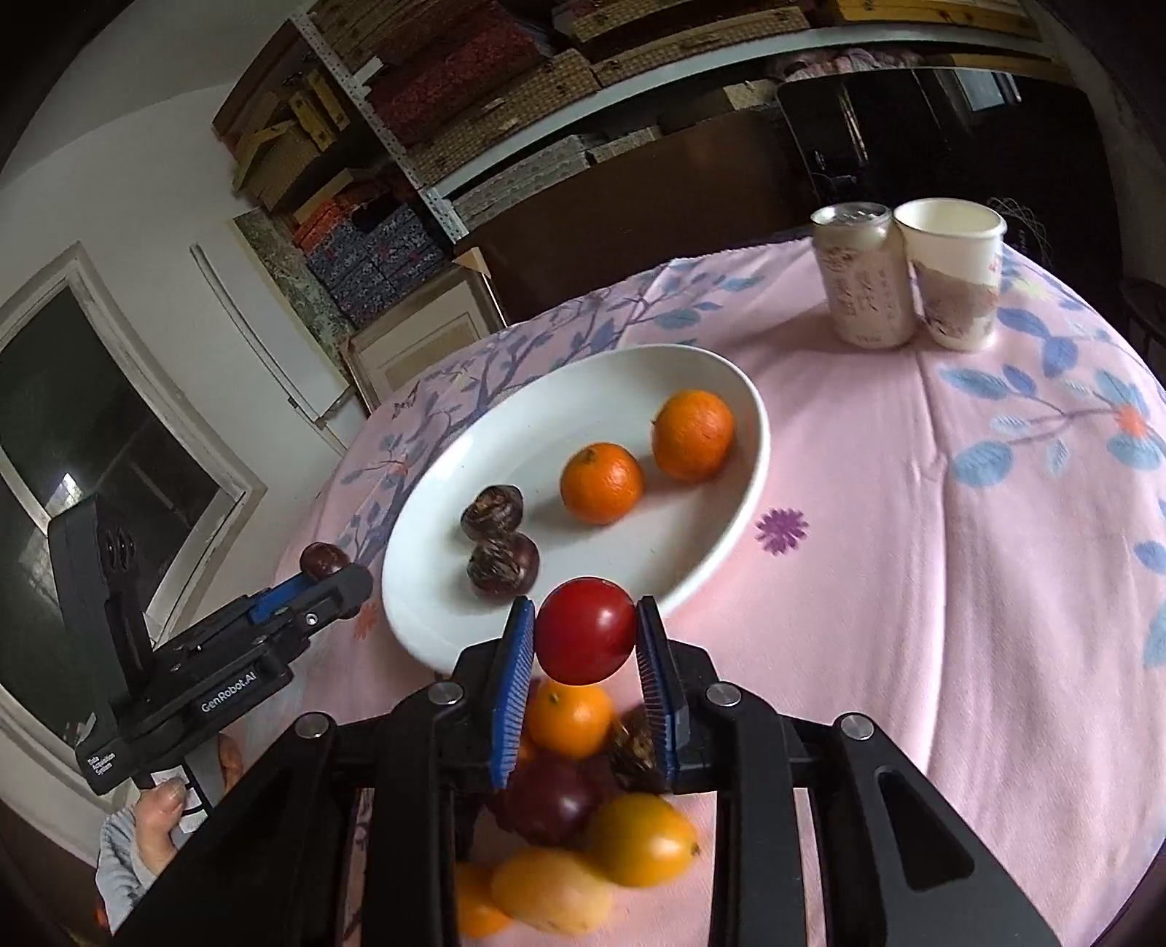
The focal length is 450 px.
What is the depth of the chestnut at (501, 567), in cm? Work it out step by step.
Real span: about 4.1 cm
Opposite edges: (468, 576), (539, 558)
Apparent span = sqrt((539 - 468)^2 + (576 - 558)^2) = 73 px
Depth = focal length * real span / apparent span = 450 * 4.1 / 73 = 25.3 cm
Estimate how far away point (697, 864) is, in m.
0.119
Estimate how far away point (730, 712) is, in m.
0.069
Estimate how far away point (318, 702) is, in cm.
27.7
